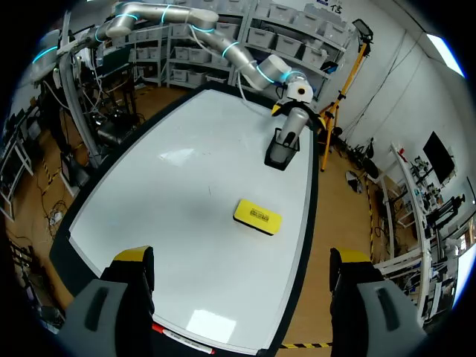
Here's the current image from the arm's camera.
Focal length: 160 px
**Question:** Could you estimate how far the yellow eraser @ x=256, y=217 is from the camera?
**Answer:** 13.8 inches.

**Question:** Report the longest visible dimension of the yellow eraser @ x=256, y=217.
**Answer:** 4.3 inches.

